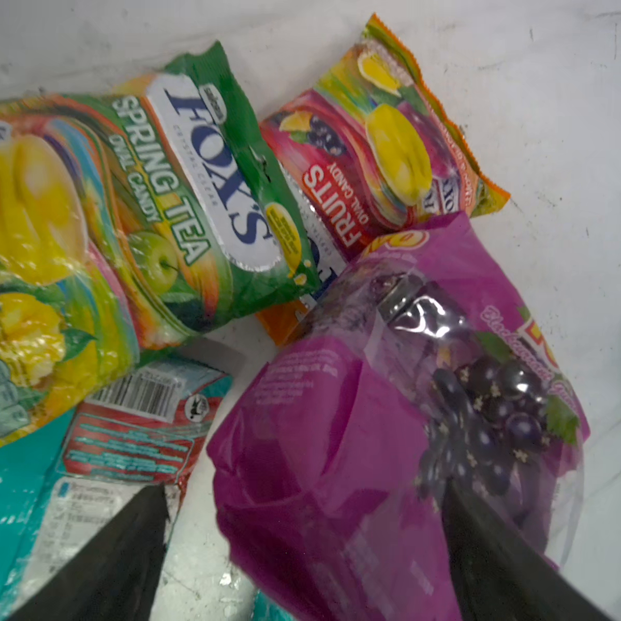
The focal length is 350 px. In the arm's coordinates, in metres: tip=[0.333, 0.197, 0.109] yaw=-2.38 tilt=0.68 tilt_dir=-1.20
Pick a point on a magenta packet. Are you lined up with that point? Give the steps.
Magenta packet: pixel (321, 419)
Where the gripper would land if it went straight down: (303, 500)
Error right in the picture: about 0.006 m
Error up in the picture: about 0.019 m
Picture right, in the arm's axes = (cos(yaw), sin(yaw)) = (cos(-2.38), sin(-2.38)) = (-0.724, -0.690)
Picture up, in the arm's axes = (-sin(yaw), cos(yaw)) = (0.690, -0.724)
Move = error right * picture right + error up * picture up = 0.006 * (-0.724, -0.690) + 0.019 * (0.690, -0.724) = (0.009, -0.018) m
New position = tip + move = (0.333, 0.197) + (0.009, -0.018) = (0.342, 0.179) m
Distance to move = sqrt(0.009^2 + (-0.018)^2) = 0.02012 m
Lined up (within 0.02 m)? 0.02012 >= 0.02, so no
